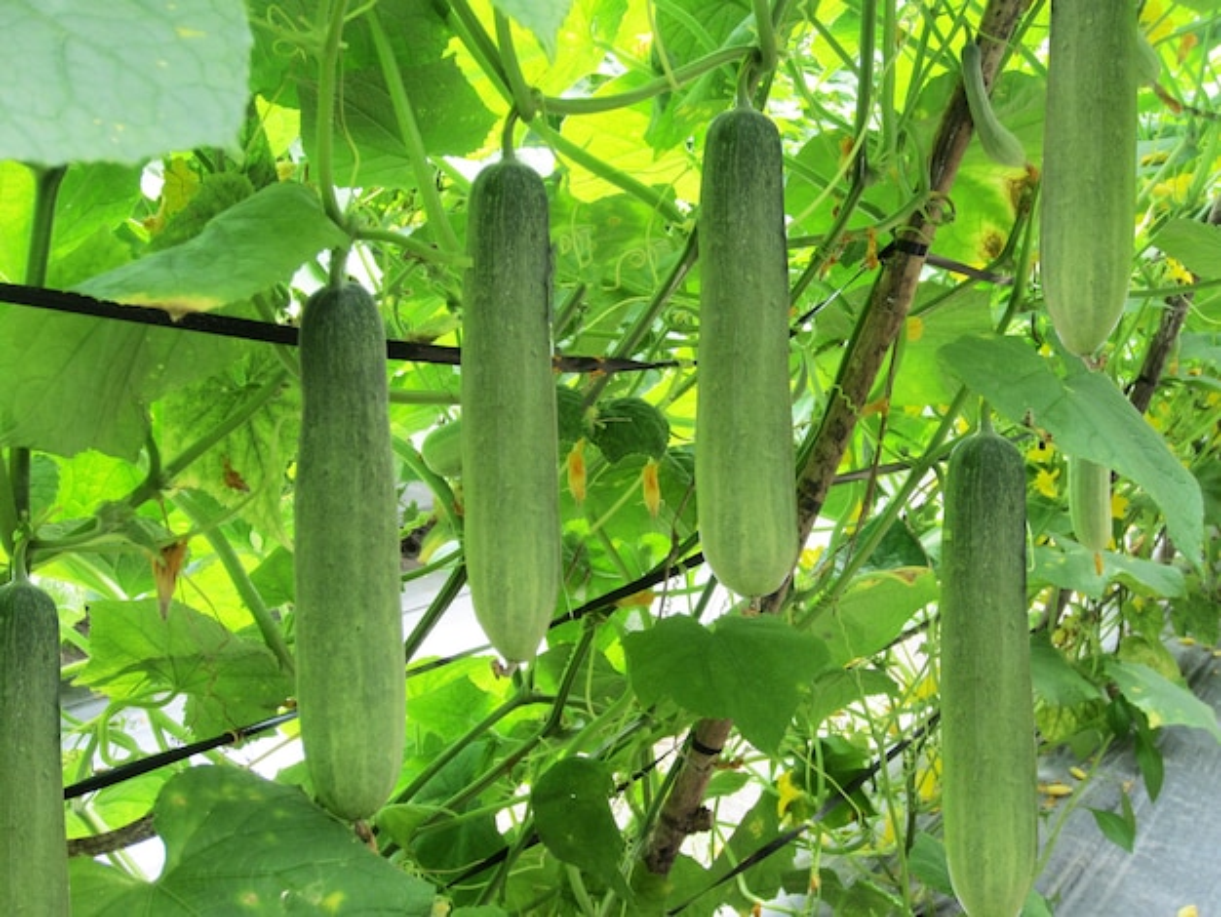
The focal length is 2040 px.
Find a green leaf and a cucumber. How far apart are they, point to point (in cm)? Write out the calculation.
Green leaf: pixel (227, 254), depth ≈ 81.6 cm
Cucumber: pixel (350, 558), depth ≈ 85.1 cm
Difference across the image ≈ 13.1 cm
Depth difference = 85.1 − 81.6 = 3.5 cm
Total distance = √(difference across the image² + depth difference²) = √(13.1² + 3.5²) = 13.6 cm
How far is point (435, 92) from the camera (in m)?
1.177
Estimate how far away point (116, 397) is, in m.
1.013
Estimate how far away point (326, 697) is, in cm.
84.3
